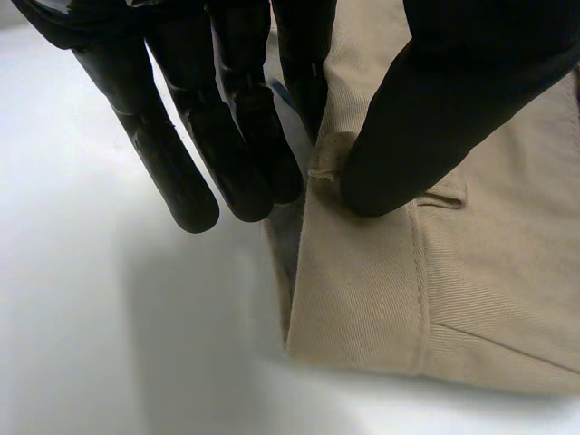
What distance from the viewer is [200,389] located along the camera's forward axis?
19.1 cm

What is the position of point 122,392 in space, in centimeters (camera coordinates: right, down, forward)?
(-8.9, 9.1, 18.6)

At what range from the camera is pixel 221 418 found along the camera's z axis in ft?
0.610

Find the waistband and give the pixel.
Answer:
(363, 271)

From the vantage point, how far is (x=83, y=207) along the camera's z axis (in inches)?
8.81

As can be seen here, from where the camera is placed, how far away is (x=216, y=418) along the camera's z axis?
0.186 metres

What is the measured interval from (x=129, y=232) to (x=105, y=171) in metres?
0.051

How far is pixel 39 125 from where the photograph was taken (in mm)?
284

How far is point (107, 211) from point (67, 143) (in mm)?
81

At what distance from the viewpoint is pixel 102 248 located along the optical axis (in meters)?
0.214

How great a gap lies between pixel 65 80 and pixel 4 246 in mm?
215

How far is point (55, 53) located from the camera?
410 millimetres

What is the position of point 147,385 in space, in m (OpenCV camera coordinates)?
(-0.077, 0.088, 0.188)

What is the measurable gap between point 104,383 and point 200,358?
51mm

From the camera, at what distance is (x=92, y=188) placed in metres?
0.232
